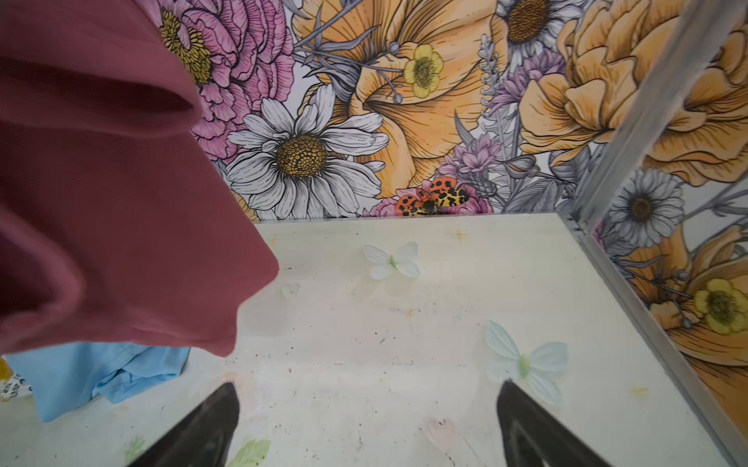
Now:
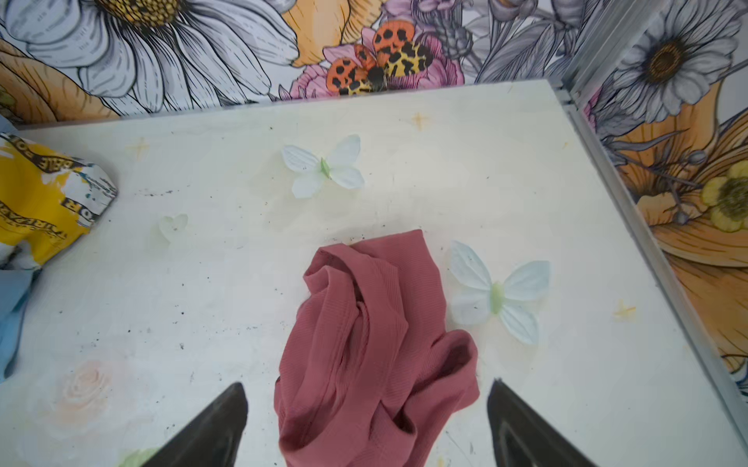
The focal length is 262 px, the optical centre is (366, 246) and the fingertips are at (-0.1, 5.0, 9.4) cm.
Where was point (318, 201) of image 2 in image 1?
[388, 283]
